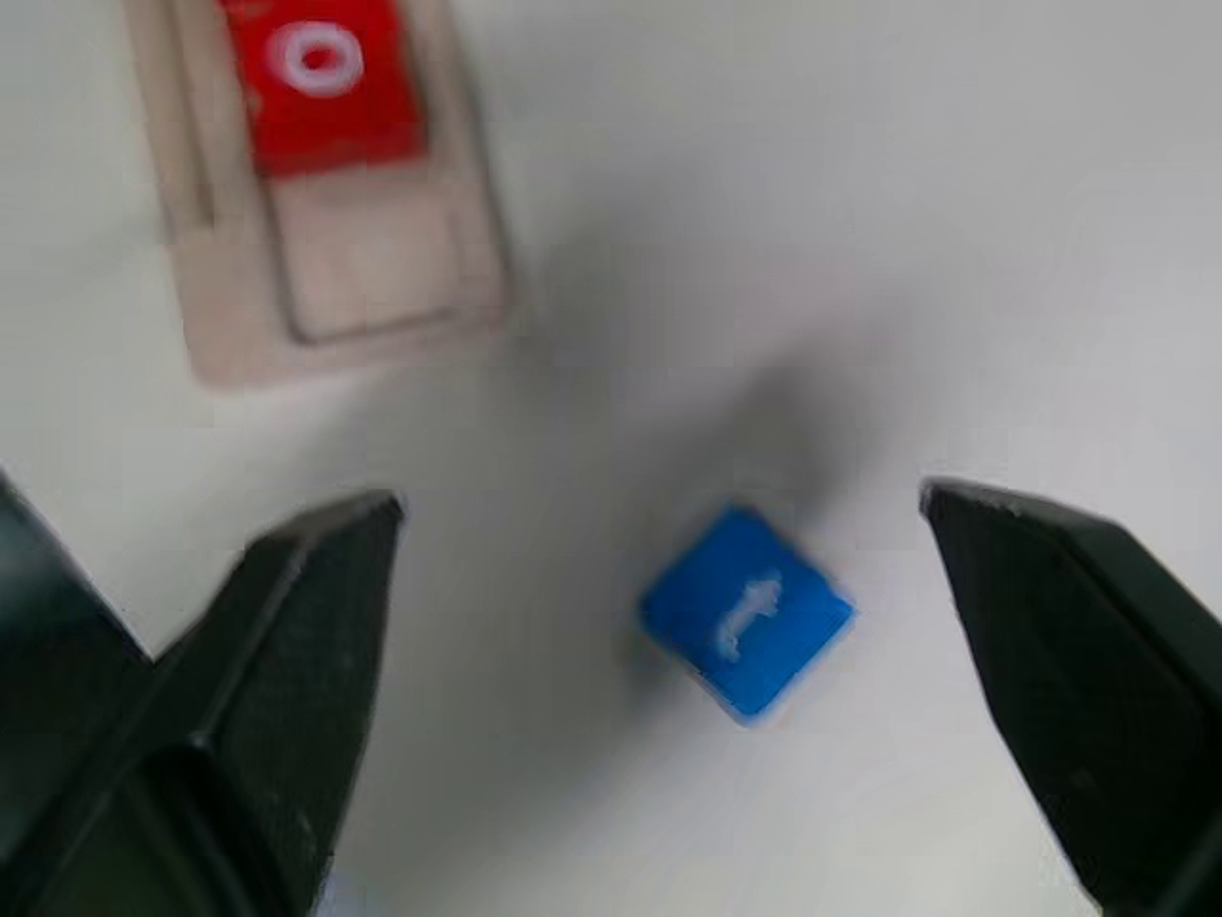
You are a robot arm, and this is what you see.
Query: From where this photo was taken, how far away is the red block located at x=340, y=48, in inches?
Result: about 6.5 in
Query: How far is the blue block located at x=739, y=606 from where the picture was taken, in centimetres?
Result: about 14.9 cm
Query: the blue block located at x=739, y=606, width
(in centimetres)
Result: about 3.2 cm
